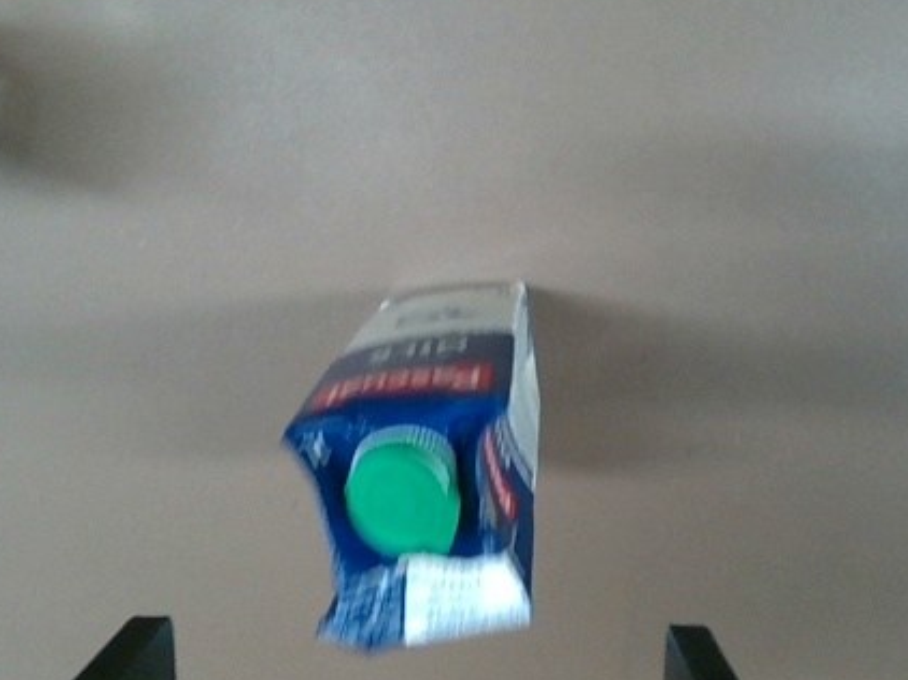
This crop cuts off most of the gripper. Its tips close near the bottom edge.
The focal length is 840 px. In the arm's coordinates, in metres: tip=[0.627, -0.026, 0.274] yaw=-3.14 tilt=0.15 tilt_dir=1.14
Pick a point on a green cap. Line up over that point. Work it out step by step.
Green cap: pixel (403, 480)
Going straight down, the gripper lands at: (452, 522)
Gap right in the image ~ -0.013 m
Gap up in the image ~ 0.012 m
Image right, in the arm's axes = (cos(yaw), sin(yaw)) = (cos(-3.14), sin(-3.14)) = (-1.000, -0.002)
Image up, in the arm's axes = (-sin(yaw), cos(yaw)) = (0.002, -1.000)
Move = gap right * image right + gap up * image up = -0.013 * (-1.000, -0.002) + 0.012 * (0.002, -1.000) = (0.013, -0.012) m
New position = tip + move = (0.627, -0.026) + (0.013, -0.012) = (0.640, -0.038) m
Length of the move = sqrt(0.013**2 + (-0.012)**2) = 0.018 m
Lined up to begin with (within 0.02 m)? 0.018 < 0.02, so yes
